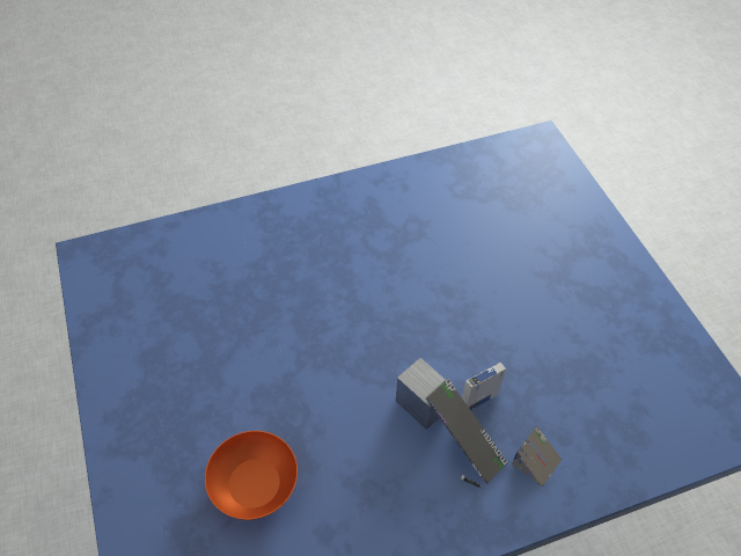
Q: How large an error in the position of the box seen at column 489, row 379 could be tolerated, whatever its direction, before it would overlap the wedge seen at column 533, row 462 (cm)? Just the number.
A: 8.0
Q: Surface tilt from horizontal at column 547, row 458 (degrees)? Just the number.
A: 38
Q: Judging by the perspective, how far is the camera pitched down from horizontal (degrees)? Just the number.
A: 53
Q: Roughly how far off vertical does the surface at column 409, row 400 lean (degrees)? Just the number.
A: 0
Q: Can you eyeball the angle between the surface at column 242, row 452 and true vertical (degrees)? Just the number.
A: 45
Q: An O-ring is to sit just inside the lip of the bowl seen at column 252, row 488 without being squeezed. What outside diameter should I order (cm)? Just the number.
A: 12.2
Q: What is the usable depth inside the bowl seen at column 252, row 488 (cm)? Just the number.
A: 3.5
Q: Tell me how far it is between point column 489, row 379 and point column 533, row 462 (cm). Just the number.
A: 12.9
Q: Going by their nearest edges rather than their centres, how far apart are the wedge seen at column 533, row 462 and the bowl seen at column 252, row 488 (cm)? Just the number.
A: 29.9
